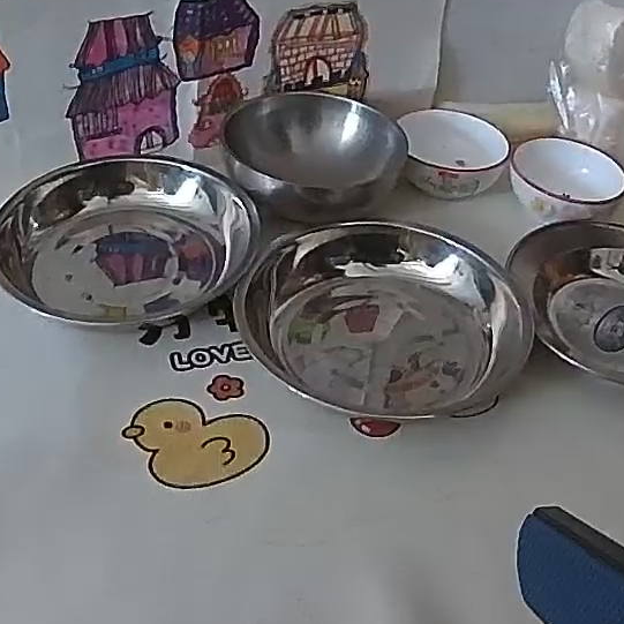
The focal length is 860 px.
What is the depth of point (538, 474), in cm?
42.0
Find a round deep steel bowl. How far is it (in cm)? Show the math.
Pixel: (315, 151)
Edge pixels: (224, 131), (403, 167)
Size in the image = √((403 - 224)² + (167 - 131)²) = 183 px
Actual size ≈ 12.5 cm
Distance = focal length · actual size / size in the image = 860 · 12.5 / 183 = 58.7 cm
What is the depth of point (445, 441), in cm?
43.6
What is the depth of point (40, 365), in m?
0.476
